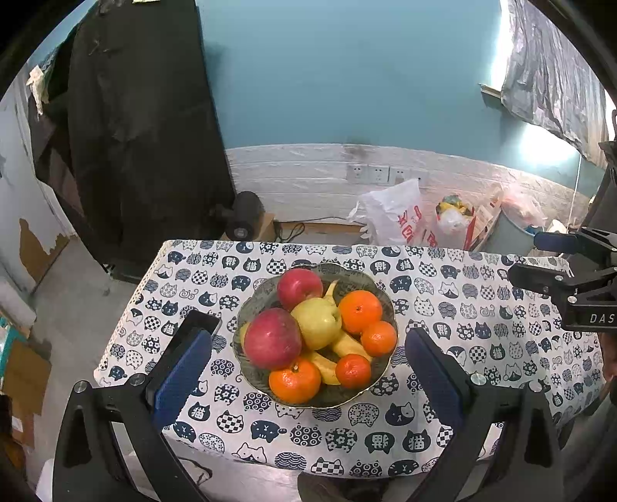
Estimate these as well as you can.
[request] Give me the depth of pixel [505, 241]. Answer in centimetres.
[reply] 72.2 cm
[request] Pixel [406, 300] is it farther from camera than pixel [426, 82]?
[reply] no
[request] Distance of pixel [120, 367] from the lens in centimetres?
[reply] 31.0 cm
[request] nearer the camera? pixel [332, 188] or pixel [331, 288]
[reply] pixel [331, 288]
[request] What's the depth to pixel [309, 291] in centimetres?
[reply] 36.1 cm
